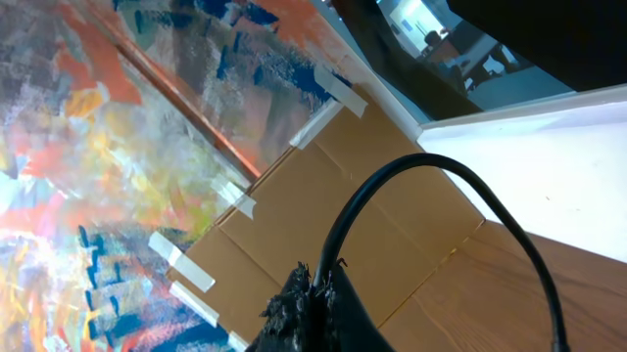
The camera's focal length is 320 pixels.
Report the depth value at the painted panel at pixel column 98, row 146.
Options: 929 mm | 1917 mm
929 mm
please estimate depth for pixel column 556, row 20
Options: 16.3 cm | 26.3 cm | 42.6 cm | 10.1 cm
42.6 cm
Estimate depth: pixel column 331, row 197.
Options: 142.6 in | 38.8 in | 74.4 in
38.8 in
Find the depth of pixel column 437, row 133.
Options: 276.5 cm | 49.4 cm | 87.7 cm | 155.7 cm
87.7 cm
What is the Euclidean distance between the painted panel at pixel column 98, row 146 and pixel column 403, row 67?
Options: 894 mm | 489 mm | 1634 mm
894 mm
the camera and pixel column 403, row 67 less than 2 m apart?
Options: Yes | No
Yes
